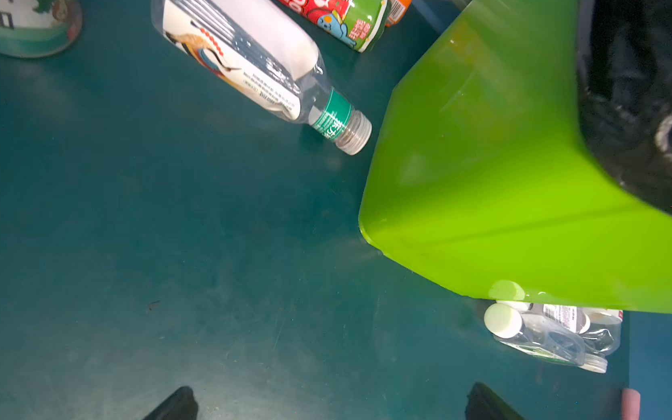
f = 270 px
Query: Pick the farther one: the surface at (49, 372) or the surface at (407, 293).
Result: surface at (407, 293)
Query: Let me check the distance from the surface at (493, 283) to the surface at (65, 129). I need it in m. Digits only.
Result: 0.407
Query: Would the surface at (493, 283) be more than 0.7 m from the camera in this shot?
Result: nope
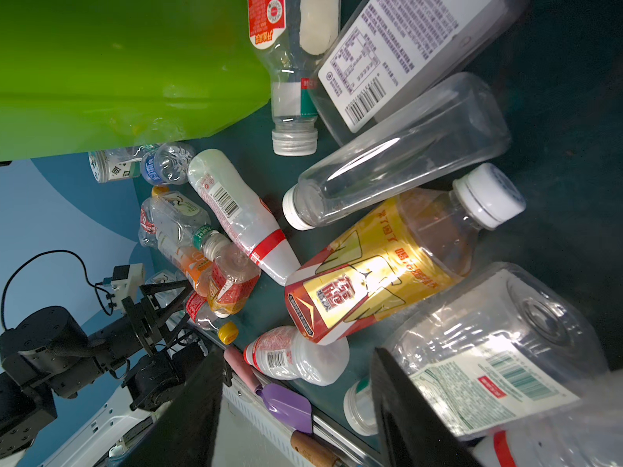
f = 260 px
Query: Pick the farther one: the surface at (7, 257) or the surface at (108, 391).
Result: surface at (108, 391)
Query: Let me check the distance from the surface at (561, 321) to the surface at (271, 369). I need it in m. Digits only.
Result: 0.260
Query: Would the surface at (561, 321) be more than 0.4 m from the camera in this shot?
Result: nope
